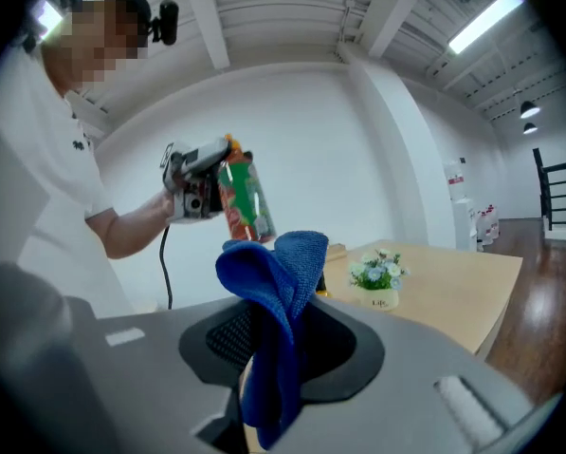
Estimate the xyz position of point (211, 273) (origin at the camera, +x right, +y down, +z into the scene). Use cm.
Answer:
(-54.4, 35.4, 100.4)

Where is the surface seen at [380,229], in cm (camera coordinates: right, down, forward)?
(83.9, 2.2, 109.1)

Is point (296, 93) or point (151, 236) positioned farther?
point (296, 93)

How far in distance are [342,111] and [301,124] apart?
1.517ft

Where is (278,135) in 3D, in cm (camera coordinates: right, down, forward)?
(-3.9, -74.4, 104.2)

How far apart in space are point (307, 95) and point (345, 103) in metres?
0.385

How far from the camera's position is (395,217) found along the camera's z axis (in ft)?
3.611

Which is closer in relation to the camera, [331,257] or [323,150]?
[331,257]

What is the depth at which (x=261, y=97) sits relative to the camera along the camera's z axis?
1031 mm

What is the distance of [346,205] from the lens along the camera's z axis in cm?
107.3

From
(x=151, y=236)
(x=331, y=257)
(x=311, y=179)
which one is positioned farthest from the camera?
(x=311, y=179)

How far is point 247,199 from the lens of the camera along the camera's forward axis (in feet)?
0.529

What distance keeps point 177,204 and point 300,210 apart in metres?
0.900

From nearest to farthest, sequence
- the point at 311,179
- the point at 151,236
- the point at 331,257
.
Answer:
the point at 151,236 → the point at 331,257 → the point at 311,179

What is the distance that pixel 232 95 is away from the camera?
1016mm

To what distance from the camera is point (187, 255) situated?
99.5 centimetres

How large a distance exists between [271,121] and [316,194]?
73.1cm

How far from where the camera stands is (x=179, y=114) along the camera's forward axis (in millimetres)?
990

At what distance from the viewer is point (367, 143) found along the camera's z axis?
1.085 m

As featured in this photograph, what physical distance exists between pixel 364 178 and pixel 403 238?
68.3 cm

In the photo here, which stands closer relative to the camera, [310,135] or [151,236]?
[151,236]

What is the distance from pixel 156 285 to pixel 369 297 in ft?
4.931

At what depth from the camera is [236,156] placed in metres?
0.171
